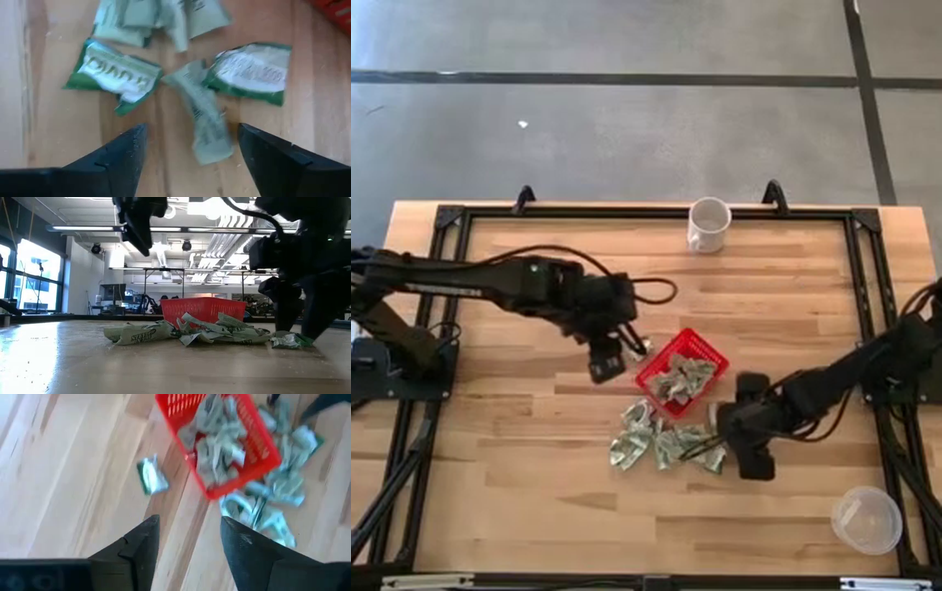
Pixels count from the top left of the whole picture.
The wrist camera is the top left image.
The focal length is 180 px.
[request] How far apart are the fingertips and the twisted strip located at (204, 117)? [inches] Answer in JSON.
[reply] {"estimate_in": 0.4}
